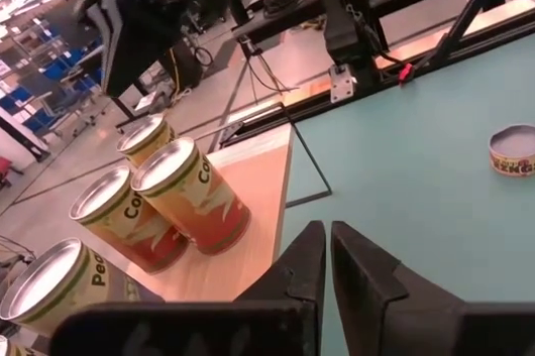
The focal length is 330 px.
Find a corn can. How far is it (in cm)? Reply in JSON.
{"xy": [111, 210], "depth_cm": 29.4}
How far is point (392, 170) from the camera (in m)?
0.504
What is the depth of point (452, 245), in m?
0.377
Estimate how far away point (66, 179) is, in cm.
380.5
